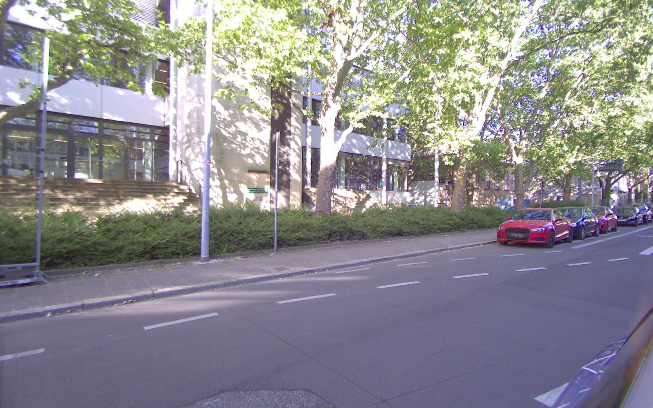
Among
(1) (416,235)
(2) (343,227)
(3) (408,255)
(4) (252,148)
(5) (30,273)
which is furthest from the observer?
(4) (252,148)

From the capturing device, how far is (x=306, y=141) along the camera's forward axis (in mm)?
21464

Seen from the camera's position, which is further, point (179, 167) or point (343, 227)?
point (179, 167)

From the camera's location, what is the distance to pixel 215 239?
893 cm

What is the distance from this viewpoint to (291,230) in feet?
33.5

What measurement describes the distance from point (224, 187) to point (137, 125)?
9.07 metres

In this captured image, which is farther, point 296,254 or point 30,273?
point 296,254

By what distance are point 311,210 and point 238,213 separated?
9.98 feet

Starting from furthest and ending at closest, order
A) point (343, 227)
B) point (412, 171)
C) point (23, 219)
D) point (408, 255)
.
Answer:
1. point (412, 171)
2. point (343, 227)
3. point (408, 255)
4. point (23, 219)

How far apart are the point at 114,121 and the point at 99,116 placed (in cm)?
74

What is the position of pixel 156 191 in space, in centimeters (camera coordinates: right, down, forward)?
(-718, -37, 1469)

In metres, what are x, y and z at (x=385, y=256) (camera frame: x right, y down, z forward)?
(1.75, 1.50, 9.35)

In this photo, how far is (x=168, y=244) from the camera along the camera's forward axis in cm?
782

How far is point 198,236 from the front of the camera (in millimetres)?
8507

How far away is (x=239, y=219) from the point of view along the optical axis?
9684 mm

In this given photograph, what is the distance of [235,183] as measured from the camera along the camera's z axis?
1729 cm

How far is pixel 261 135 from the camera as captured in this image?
715 inches

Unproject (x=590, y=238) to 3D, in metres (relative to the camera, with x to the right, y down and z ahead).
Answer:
(11.62, 1.62, 14.63)

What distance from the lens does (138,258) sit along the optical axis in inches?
290

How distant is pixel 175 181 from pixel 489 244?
13962 mm

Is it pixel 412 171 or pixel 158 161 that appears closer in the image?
pixel 158 161

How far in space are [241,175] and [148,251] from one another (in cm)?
1022

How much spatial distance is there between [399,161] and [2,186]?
2908cm
